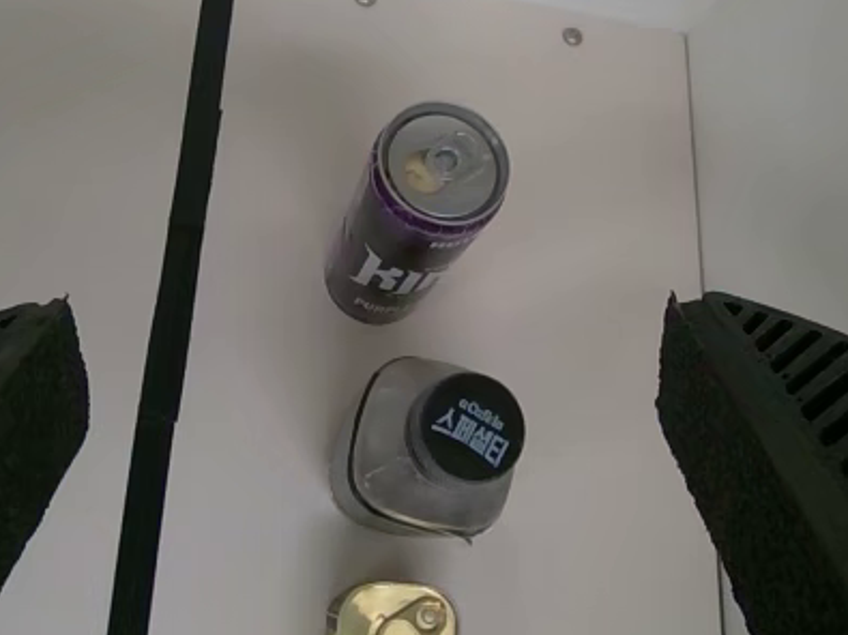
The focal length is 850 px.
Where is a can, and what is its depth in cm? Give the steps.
Pixel: (434, 183)
Endpoints: (356, 191), (471, 239)
Size in the image = √((471 - 356)² + (239 - 191)²) = 125 px
True size ≈ 5.3 cm
Depth = focal length × true size / size in the image = 850 × 5.3 / 125 = 36.0 cm
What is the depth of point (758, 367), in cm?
9.1
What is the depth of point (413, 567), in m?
0.432
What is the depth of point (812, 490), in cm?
7.3
